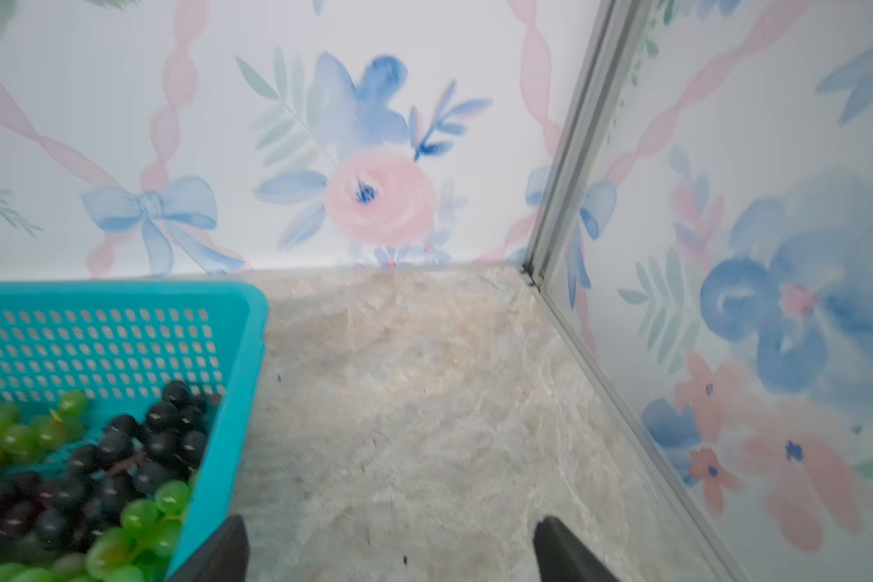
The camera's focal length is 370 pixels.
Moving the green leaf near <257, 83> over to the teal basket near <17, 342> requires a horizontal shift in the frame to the left.
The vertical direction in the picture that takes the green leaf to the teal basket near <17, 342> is down.
